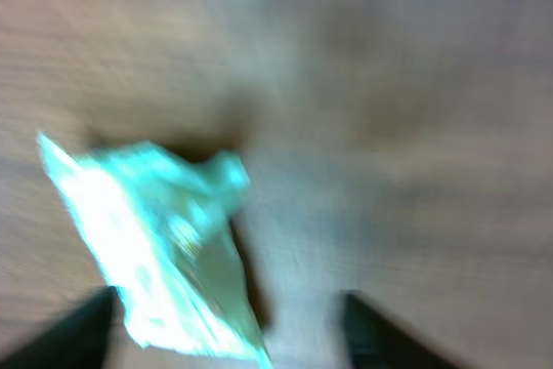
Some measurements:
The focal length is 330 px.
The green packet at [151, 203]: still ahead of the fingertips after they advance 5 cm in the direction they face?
No.
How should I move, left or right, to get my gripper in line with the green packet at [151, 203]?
Left.
